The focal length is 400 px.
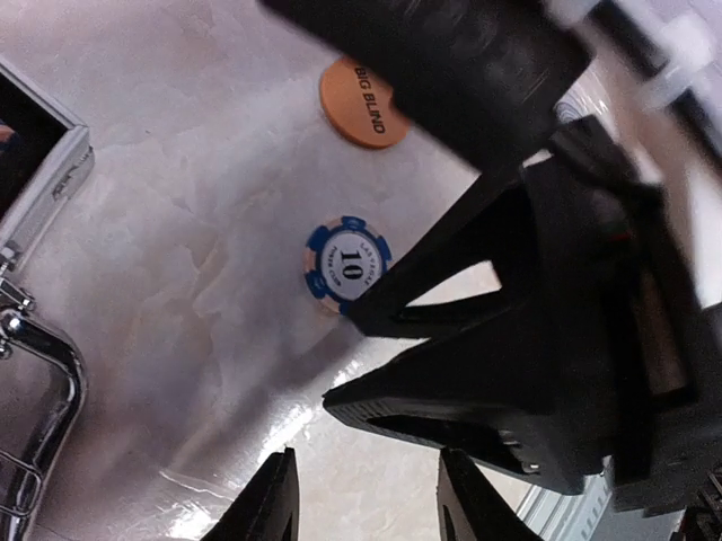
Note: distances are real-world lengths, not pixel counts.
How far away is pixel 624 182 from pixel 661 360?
0.039 m

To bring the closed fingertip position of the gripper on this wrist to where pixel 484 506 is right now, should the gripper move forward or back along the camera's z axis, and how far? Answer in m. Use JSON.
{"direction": "back", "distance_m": 0.030}

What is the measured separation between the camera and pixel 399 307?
134 millimetres

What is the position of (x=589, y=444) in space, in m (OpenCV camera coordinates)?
(0.041, 0.032, 0.060)

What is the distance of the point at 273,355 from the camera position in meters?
0.139

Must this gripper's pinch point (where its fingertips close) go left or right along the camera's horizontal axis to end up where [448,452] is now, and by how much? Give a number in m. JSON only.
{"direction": "right", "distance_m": 0.019}

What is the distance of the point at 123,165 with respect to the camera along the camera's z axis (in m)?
0.117

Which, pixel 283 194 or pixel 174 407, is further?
pixel 283 194

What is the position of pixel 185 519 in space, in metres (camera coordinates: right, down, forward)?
(-0.062, 0.087, 0.112)

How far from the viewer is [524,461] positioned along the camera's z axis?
8.1 cm

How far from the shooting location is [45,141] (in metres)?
0.078

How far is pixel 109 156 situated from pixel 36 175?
1.68 inches

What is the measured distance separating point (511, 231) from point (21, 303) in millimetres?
133

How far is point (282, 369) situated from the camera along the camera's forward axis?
14.0 cm

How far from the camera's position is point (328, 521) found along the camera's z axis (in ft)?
0.461

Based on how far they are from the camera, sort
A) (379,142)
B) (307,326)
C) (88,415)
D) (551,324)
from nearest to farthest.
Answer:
1. (551,324)
2. (88,415)
3. (307,326)
4. (379,142)

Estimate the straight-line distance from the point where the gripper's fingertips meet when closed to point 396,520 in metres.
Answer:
0.090

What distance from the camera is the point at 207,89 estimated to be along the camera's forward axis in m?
0.136

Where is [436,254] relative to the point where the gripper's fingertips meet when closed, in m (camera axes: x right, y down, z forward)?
(0.020, -0.056, 0.021)

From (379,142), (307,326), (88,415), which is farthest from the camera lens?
(379,142)

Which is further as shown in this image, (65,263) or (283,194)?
(283,194)

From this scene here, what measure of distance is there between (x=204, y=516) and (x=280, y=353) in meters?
0.068

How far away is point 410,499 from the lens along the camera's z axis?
6.38 inches

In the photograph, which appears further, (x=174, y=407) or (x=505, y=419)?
(x=174, y=407)

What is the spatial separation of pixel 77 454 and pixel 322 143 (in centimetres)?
15.1

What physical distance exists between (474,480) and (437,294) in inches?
4.57

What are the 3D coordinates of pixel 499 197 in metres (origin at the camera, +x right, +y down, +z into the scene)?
(0.035, -0.019, 0.098)
